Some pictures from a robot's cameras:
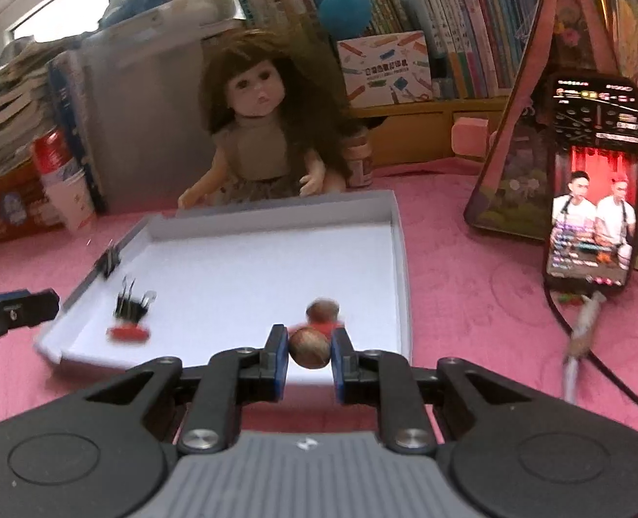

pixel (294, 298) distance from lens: 0.294 meters
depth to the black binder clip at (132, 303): 0.297 meters
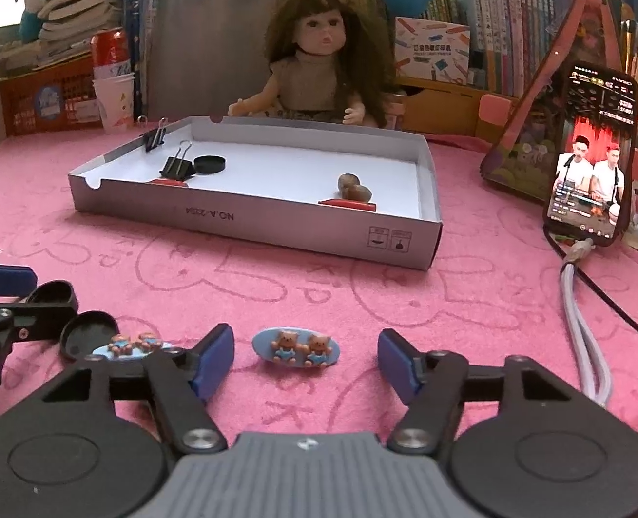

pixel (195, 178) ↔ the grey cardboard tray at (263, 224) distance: 0.140 meters
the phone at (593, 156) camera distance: 0.250 meters
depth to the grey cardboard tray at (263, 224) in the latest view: 0.233 meters
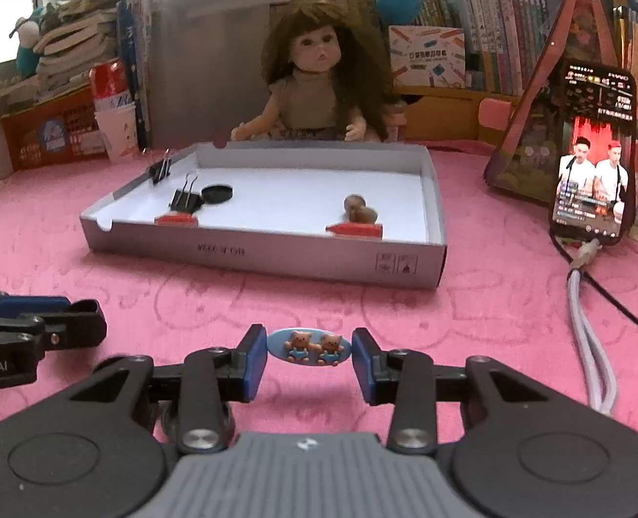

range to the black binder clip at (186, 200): 0.337 meters
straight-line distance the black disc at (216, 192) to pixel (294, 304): 0.185 meters
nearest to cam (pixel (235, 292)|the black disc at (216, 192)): pixel (235, 292)
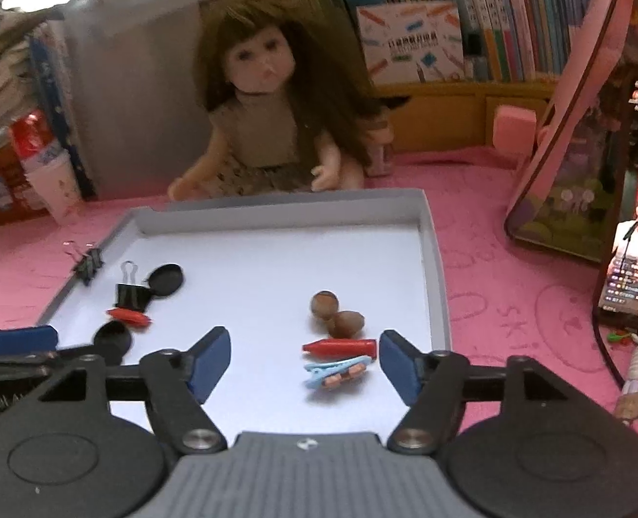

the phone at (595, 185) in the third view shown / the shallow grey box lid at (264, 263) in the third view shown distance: 0.296 meters
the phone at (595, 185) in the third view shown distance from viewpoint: 0.254 meters
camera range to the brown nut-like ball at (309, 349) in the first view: 0.136 meters
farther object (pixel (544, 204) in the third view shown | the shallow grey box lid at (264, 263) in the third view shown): pixel (544, 204) in the third view shown
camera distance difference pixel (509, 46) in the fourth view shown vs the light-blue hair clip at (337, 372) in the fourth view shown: 0.138 meters
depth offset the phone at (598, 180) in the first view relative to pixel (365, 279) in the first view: -0.093 meters
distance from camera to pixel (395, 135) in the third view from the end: 0.397 meters
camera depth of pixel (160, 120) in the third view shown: 0.562 meters
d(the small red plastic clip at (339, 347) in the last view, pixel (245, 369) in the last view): 0.062 meters
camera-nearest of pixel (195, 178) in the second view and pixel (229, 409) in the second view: pixel (229, 409) in the second view
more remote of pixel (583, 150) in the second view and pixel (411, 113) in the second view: pixel (411, 113) in the second view
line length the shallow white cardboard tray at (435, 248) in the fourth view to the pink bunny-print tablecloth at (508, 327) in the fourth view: 0.073 meters
